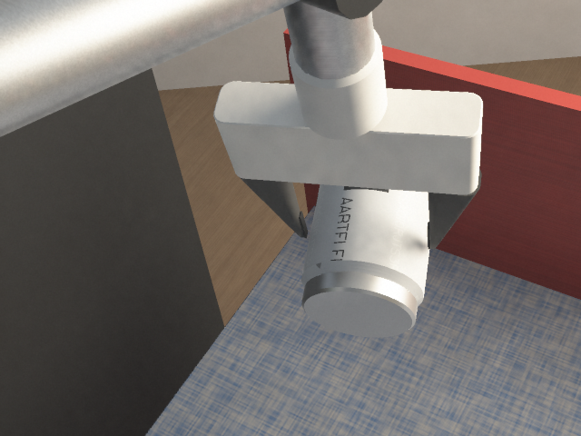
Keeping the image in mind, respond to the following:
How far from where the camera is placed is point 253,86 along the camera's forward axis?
49.4 centimetres

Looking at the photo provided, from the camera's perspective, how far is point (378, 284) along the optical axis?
22.04 inches

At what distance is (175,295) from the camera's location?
1.376 metres

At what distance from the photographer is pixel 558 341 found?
0.946m

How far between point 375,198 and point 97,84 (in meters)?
0.321

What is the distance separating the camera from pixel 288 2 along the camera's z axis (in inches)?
13.93

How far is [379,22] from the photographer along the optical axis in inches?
98.75

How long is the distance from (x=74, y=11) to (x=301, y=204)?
2.030m

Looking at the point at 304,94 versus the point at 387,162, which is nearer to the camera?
the point at 304,94

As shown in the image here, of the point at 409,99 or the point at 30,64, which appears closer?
the point at 30,64

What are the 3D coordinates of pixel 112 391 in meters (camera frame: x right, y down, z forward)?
(-0.269, 0.260, 1.301)

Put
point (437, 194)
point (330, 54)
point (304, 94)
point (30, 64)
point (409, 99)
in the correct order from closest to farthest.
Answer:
point (30, 64), point (330, 54), point (304, 94), point (409, 99), point (437, 194)

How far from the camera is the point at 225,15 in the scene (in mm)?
322

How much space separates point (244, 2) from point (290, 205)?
0.255 m

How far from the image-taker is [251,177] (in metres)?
0.529

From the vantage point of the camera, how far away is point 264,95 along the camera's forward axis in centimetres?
48.9

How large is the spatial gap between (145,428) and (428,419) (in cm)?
66.6

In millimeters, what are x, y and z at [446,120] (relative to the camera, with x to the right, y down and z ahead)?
(83, -52, 461)

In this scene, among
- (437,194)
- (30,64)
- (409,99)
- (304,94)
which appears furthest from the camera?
(437,194)

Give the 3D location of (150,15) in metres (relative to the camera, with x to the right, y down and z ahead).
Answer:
(-0.048, -0.069, 0.295)

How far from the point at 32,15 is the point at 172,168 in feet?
3.239

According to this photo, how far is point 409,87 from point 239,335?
343mm
